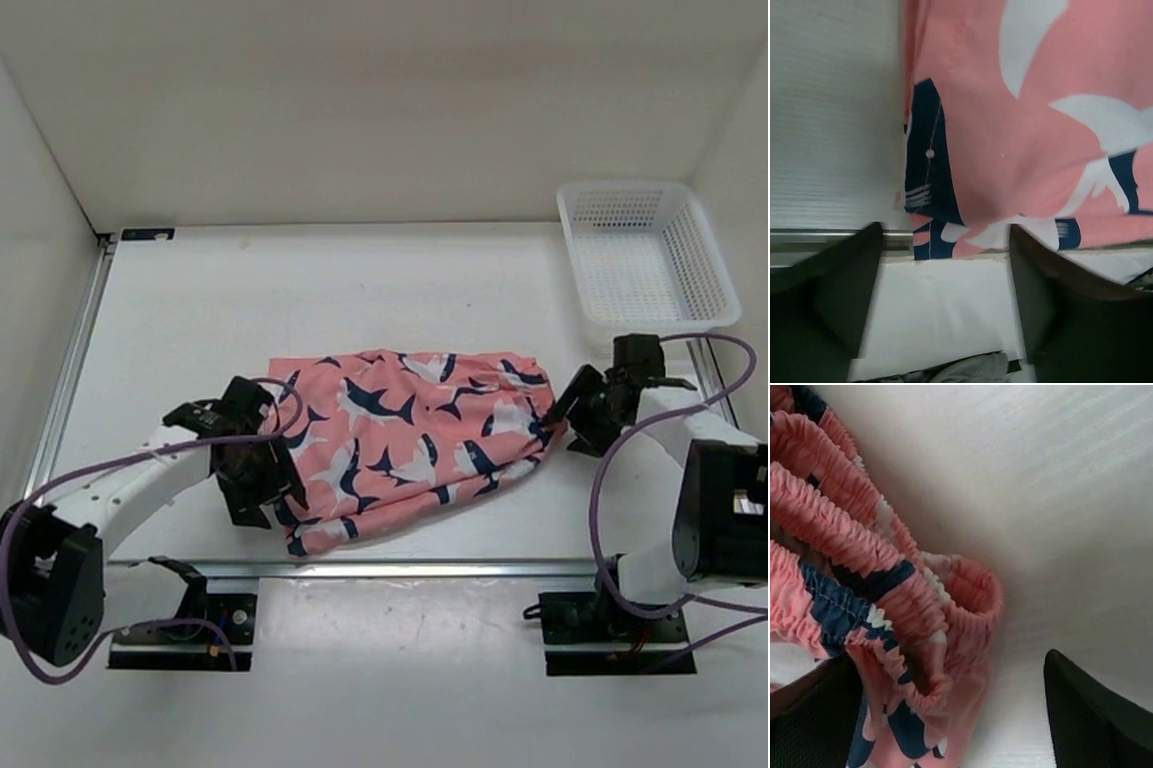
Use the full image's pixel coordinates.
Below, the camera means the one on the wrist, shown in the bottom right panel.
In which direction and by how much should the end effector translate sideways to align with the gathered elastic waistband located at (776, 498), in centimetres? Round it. 4 centimetres to the left
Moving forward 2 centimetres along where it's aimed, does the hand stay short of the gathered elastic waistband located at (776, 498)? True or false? false
